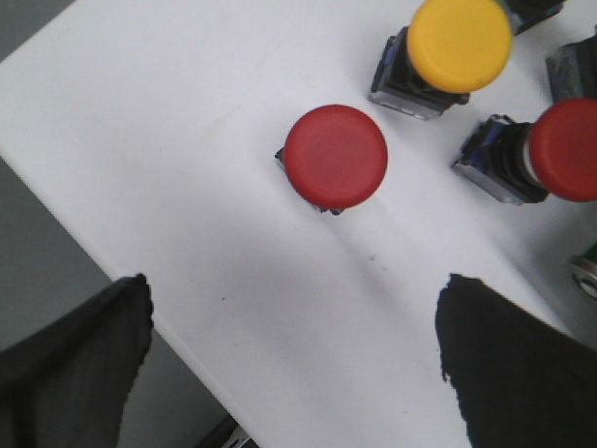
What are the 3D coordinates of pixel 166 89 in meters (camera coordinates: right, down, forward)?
(-0.066, -0.068, 0.236)

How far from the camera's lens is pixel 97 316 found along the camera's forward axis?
0.090 metres

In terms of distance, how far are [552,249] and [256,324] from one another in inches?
6.16

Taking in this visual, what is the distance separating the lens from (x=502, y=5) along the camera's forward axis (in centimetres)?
22.4

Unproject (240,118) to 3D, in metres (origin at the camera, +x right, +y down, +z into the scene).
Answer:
(-0.030, -0.054, 0.239)

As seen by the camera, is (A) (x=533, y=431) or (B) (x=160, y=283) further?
(B) (x=160, y=283)

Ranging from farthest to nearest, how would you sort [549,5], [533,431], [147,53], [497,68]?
[147,53], [549,5], [497,68], [533,431]

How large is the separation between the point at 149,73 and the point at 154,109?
1.9cm

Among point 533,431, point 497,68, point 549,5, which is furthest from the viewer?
point 549,5

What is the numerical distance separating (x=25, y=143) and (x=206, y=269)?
0.109 meters

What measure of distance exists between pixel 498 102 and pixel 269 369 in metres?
0.181

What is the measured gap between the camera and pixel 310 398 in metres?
0.246

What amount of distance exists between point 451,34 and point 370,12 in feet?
0.279

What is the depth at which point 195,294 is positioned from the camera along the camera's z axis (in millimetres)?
241

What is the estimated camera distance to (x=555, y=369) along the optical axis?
74 mm

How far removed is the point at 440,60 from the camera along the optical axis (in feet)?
0.553

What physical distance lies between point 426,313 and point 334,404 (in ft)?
0.215

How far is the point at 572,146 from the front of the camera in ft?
0.561

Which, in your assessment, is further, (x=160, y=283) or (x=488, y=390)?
(x=160, y=283)

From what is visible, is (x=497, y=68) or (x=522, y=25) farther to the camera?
(x=522, y=25)

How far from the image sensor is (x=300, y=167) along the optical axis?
0.553 feet

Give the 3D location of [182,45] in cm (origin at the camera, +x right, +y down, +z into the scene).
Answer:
(-5.9, -9.0, 23.6)

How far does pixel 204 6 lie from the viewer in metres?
0.236
